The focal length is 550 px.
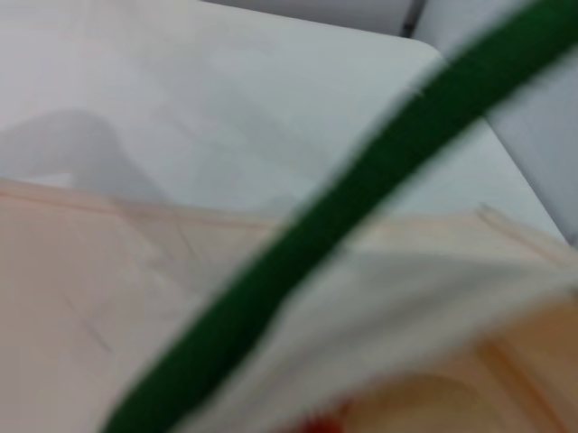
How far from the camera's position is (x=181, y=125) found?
17.88 inches

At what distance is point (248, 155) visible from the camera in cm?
45.1

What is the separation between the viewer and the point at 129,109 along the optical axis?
44.9 cm

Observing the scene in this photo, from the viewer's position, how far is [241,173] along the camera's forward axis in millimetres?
433

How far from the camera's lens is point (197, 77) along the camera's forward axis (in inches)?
20.14

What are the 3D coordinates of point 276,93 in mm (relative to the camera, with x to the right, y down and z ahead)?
(-18, -121, 531)

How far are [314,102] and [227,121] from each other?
10.4cm

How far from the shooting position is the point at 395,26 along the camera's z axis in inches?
29.78

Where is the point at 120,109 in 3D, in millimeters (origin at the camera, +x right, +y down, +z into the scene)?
(-141, -88, 446)

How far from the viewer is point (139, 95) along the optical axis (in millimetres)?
466

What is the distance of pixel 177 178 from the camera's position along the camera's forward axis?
408 mm

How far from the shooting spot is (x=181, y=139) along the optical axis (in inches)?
17.37

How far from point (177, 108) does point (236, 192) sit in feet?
0.35

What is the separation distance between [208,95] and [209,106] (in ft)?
0.06

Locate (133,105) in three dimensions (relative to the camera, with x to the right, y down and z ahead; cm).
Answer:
(-13.4, -9.3, 45.4)
